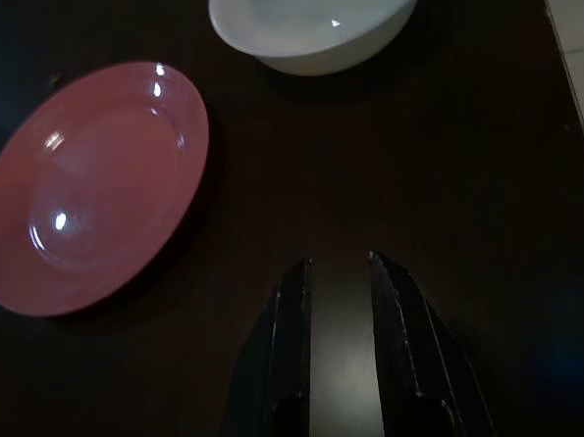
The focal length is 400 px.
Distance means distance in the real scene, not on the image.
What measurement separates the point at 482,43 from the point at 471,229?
0.131 metres

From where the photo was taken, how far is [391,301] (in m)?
0.087

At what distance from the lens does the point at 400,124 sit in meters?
0.245

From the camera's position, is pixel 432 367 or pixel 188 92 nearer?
pixel 432 367

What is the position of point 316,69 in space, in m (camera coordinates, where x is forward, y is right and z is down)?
(0.249, 0.016, -0.094)

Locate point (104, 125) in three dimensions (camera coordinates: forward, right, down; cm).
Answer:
(32.5, -15.0, -7.5)

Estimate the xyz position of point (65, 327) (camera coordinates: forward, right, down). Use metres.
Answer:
(0.257, -0.143, 0.069)

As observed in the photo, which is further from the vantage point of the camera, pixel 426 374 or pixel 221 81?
pixel 221 81

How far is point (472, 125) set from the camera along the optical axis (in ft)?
0.754

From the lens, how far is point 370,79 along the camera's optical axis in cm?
26.7

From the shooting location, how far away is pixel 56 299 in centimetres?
25.2

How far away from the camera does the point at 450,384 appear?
0.067m

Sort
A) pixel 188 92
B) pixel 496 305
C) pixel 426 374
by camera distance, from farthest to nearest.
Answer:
pixel 188 92 → pixel 496 305 → pixel 426 374

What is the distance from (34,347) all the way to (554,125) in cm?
33.8

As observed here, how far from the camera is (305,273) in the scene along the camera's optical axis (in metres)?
0.098

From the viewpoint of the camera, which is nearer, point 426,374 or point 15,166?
point 426,374

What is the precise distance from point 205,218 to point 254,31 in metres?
0.139

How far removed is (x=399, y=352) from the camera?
7.7 cm

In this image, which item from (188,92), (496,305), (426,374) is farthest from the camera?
(188,92)

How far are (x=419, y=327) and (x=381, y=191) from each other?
0.521 ft

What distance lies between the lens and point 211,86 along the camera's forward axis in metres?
0.313

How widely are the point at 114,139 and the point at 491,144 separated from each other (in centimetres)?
26.8

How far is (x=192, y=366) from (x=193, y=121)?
16.2 cm
